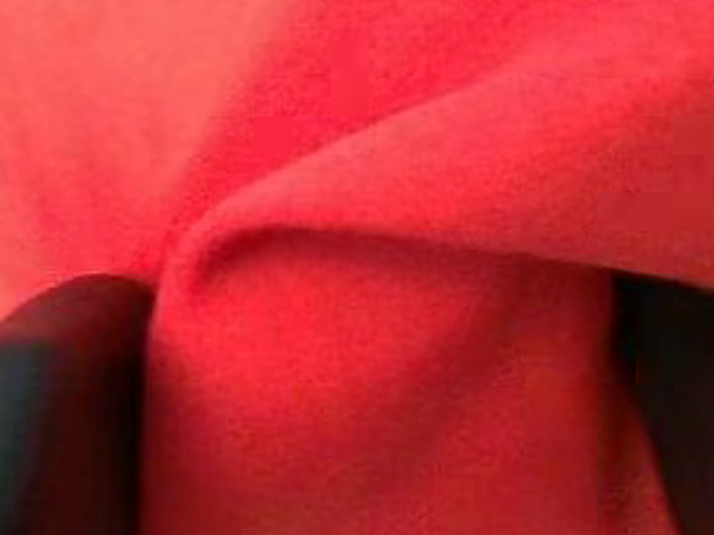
Let me check the distance from the spot at pixel (303, 443) to the spot at pixel (210, 93). Give it in metres. Roughly is fine.
=> roughly 0.03 metres
What's the as-the-crow-flies distance from the spot at pixel (134, 5) to the spot at pixel (251, 336) in metres? Roughly is fine.
=> roughly 0.04 metres
What's the camera's distance to the spot at pixel (134, 5) in metres? Roughly is fine.
=> roughly 0.10 metres
What's the depth of the spot at pixel (303, 443) in this frame in metres? Roughly is fine.
=> roughly 0.08 metres
depth of the spot at pixel (251, 336)
Give it in metres. Roughly is fine.
=> roughly 0.08 metres
Need depth of the spot at pixel (591, 70) from the camera. Give it in metres. Roughly is fine.
=> roughly 0.07 metres
If I'm looking through this camera, how far away is the spot at pixel (336, 129) in metres? Roughly is fine.
=> roughly 0.08 metres
